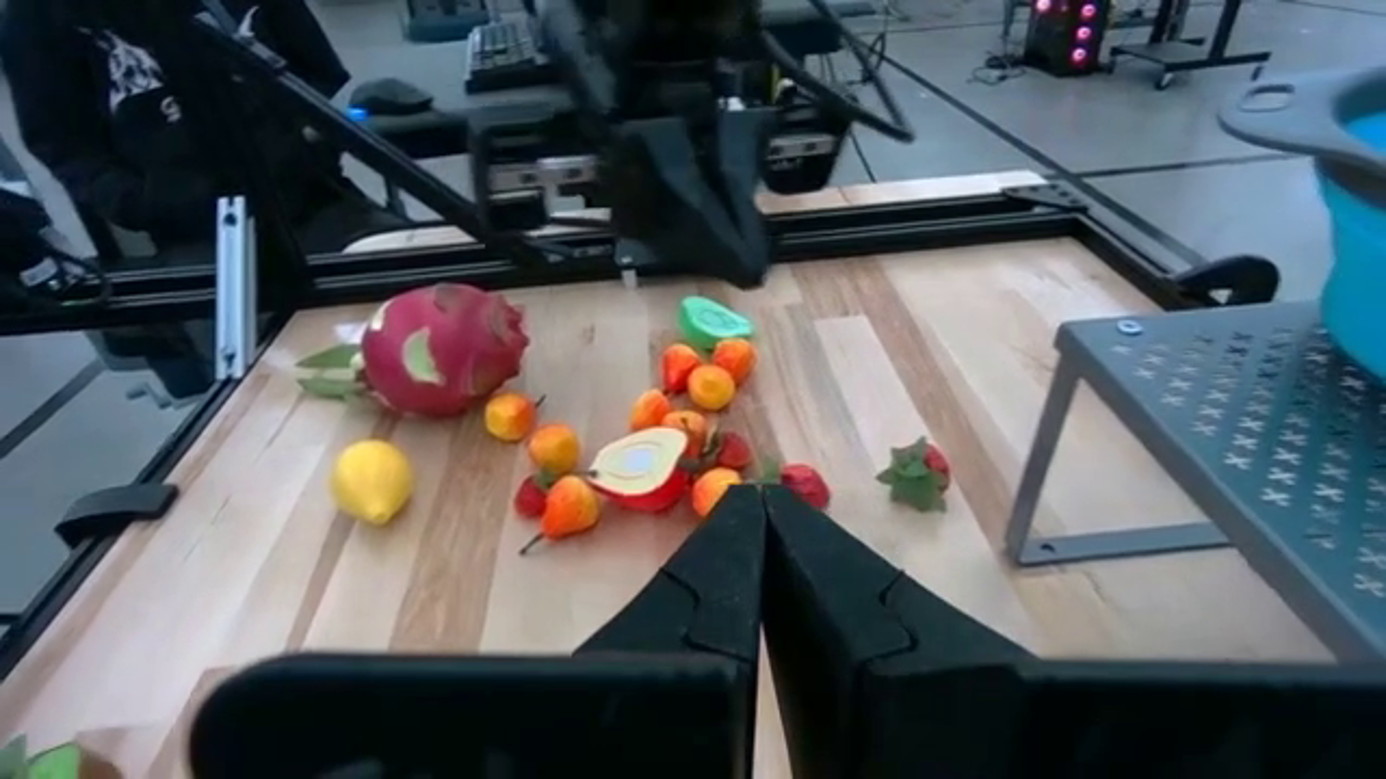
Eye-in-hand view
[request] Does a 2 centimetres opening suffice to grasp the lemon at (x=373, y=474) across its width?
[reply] No
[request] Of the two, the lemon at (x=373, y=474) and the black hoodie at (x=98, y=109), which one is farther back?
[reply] The black hoodie
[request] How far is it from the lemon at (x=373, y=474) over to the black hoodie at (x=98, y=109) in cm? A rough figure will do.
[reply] About 104 centimetres
